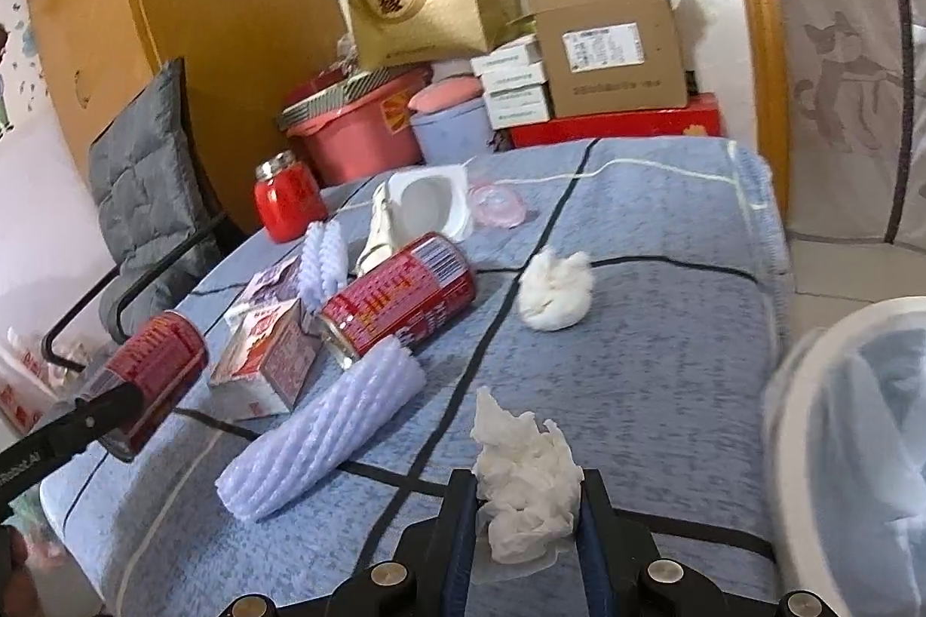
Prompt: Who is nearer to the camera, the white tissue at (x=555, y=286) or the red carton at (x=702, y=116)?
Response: white tissue

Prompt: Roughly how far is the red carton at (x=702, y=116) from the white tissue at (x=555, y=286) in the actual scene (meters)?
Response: 0.674

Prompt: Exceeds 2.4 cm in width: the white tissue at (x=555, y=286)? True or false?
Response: True.

